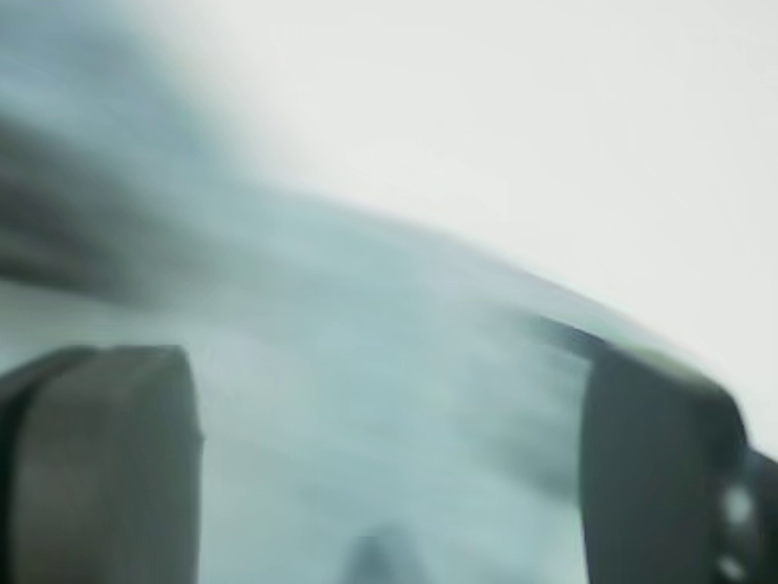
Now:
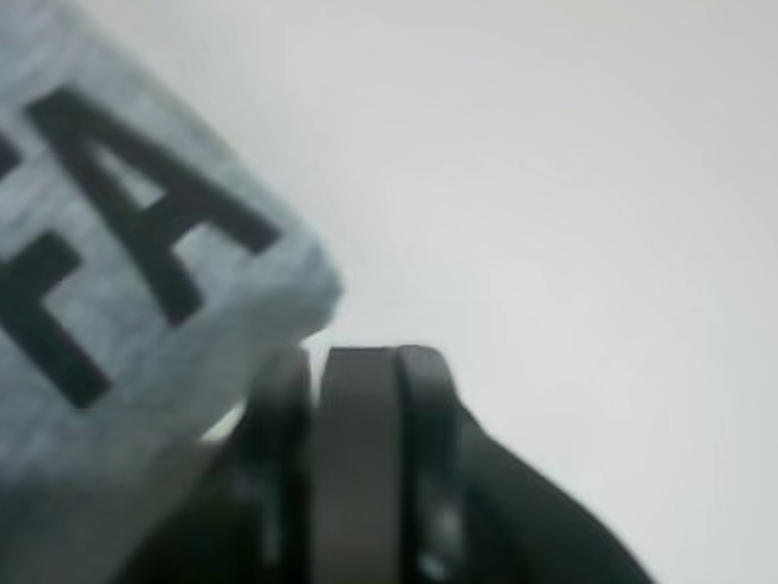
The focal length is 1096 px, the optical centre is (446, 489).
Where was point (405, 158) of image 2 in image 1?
[489, 221]
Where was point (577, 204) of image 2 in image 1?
[617, 227]
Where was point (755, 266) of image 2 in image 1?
[753, 243]
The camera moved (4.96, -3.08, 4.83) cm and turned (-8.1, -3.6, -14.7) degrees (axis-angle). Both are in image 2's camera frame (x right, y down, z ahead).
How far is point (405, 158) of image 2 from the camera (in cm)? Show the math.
Match in image 1: (489, 221)
Lens distortion: small
Corrected for the turn = (489, 221) rotated by (8.1, 3.6, 14.7) degrees = (652, 79)
Shift in x = 652 - 405 = 247 px
Pixels from centre = 652 - 446 = 206 px
Depth = (focal length · move right - pixels from centre · move ahead) / shift = (1096 · 4.96 - 206 · 4.83) / 247 = (5436.16 - 994.98) / 247 = 4441.18 / 247 = 18.0 cm
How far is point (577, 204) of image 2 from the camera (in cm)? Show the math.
Match in image 1: (617, 227)
Lens distortion: small
Corrected for the turn = (617, 227) rotated by (8.1, 3.6, 14.7) degrees = (782, 118)
Shift in x = 782 - 577 = 205 px
Pixels from centre = 782 - 446 = 336 px
Depth = (focal length · move right - pixels from centre · move ahead) / shift = (1096 · 4.96 - 336 · 4.83) / 205 = (5436.16 - 1622.88) / 205 = 3813.28 / 205 = 18.6 cm
